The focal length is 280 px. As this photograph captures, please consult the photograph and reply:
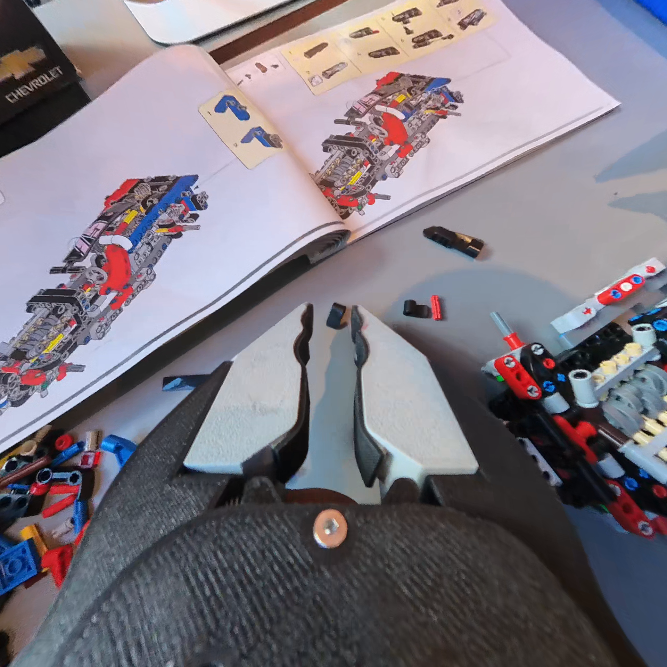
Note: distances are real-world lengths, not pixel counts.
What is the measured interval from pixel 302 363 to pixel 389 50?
0.947 ft

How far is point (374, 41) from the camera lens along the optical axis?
0.783ft

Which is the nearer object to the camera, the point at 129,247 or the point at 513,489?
the point at 513,489

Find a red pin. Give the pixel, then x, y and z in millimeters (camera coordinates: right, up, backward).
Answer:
(436, 307), at (63, 16, -170)

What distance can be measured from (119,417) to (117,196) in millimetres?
139

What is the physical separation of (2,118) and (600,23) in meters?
0.505

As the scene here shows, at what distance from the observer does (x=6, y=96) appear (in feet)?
0.697

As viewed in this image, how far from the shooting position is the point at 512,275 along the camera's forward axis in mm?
179

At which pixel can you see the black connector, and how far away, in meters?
[453,241], 0.181 meters

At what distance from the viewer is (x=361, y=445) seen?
0.074 meters

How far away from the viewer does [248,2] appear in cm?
25.7

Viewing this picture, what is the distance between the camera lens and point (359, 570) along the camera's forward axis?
1.76 inches

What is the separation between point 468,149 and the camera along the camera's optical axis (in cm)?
20.5

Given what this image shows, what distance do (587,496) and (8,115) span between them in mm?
443

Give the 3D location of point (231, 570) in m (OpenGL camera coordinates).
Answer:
(-0.016, -0.038, -0.045)

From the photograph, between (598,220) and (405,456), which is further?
(598,220)

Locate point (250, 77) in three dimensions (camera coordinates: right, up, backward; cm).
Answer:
(-6.6, 20.5, -22.5)

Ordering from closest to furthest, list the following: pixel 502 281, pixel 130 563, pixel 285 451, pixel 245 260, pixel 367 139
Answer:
1. pixel 130 563
2. pixel 285 451
3. pixel 245 260
4. pixel 502 281
5. pixel 367 139

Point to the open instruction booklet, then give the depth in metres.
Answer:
(216, 180), 0.176 metres

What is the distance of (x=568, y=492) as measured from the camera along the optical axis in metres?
0.121

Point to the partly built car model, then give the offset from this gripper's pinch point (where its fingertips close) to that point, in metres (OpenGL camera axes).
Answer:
(595, 397), offset (0.115, -0.043, 0.030)
